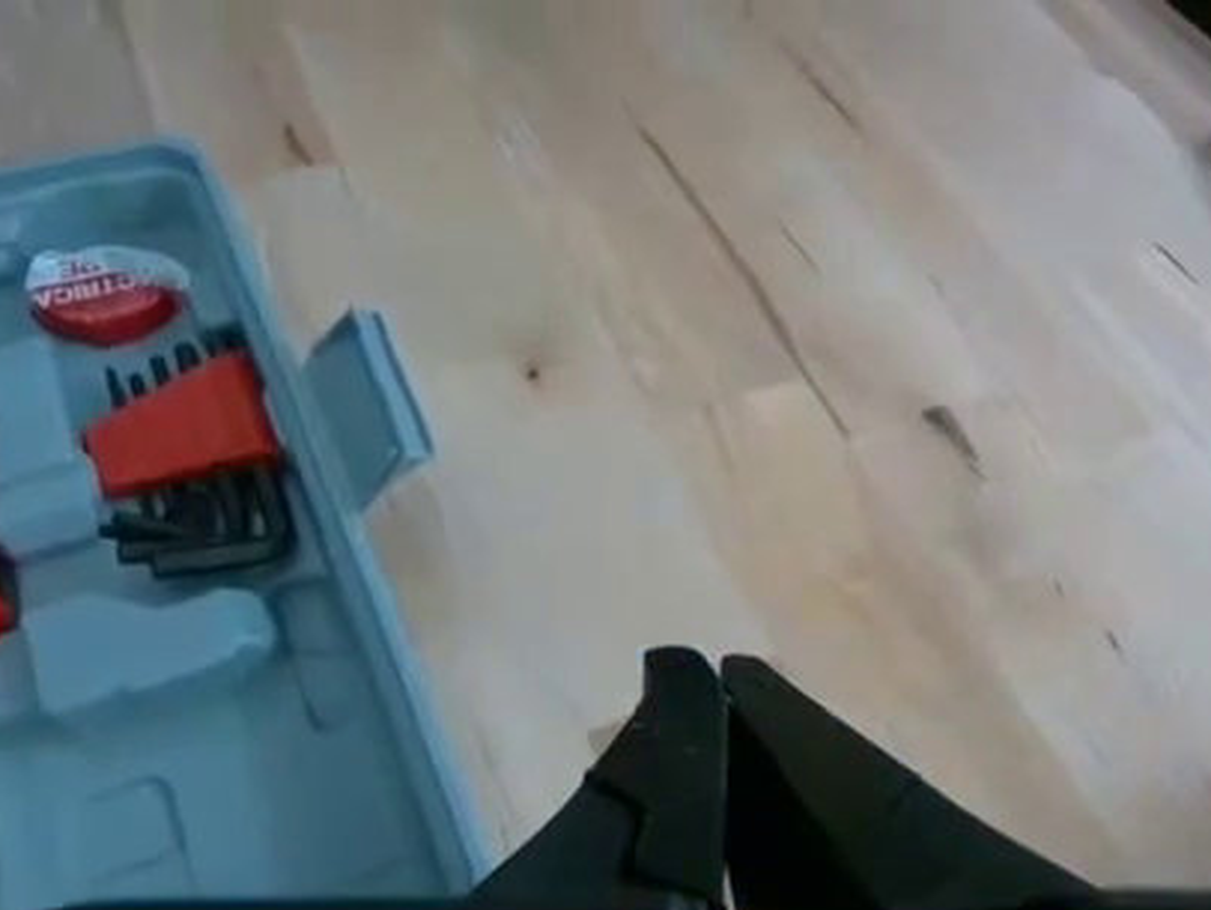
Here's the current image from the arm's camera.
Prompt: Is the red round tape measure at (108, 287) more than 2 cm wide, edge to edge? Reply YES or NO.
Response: YES.

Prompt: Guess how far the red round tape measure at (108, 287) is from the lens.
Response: The red round tape measure at (108, 287) sits about 8.7 in away.

